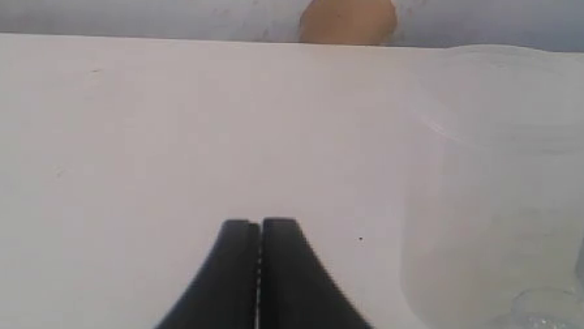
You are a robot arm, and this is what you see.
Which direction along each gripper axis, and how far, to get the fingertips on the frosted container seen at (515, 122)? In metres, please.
right 0.122 m / down 0.050 m / forward 0.173 m
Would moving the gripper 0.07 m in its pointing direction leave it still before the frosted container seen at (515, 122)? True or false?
true
